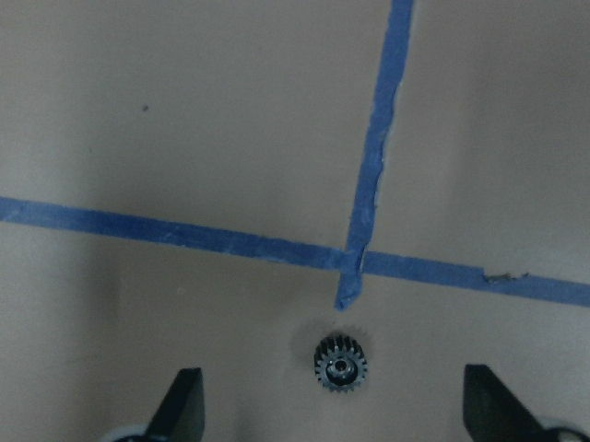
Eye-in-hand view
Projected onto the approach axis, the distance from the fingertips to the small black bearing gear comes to 1.9 cm.
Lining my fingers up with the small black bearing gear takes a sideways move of 0.5 cm to the right.
